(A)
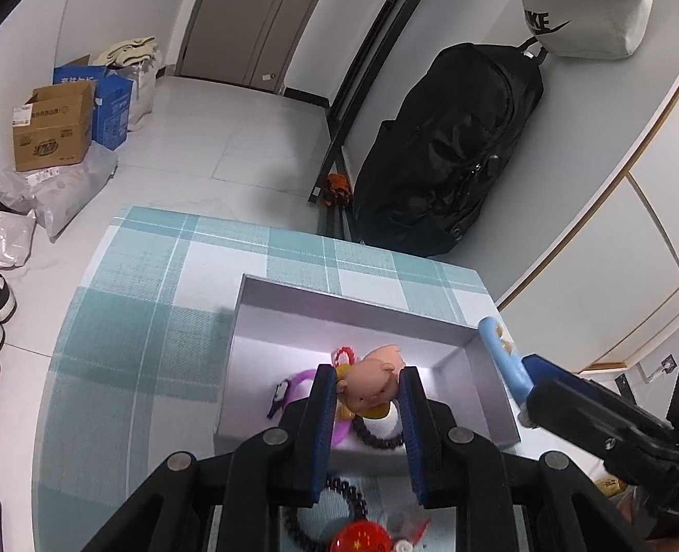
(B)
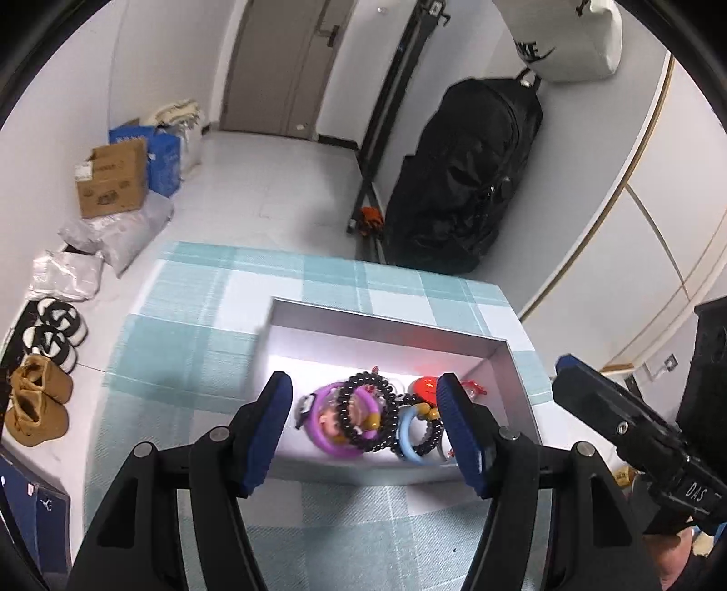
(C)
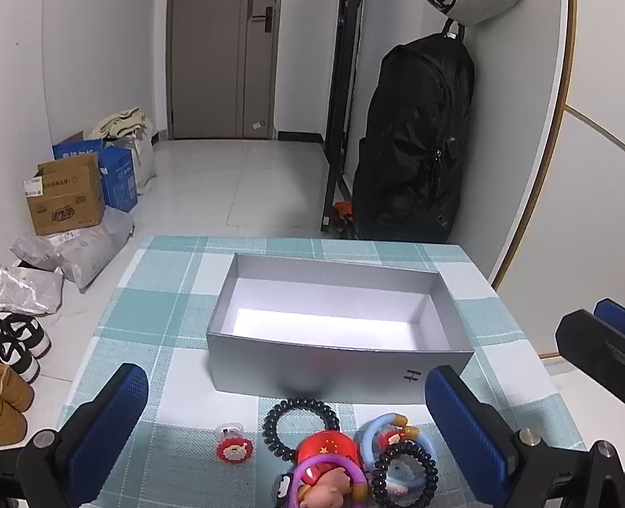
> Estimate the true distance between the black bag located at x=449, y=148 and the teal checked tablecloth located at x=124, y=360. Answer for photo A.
18.5 inches
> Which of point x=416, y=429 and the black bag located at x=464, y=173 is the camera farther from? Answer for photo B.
the black bag located at x=464, y=173
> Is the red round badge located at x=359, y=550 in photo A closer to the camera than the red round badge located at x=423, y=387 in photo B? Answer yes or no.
yes
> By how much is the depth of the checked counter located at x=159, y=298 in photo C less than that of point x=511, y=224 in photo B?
6.7 inches
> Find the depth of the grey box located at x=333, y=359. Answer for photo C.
7.7 inches
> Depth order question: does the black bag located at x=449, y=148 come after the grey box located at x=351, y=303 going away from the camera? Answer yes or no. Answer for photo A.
yes
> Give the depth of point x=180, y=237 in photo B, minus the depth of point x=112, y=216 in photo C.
-7.3 inches
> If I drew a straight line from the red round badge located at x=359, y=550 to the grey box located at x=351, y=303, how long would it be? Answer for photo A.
6.0 inches
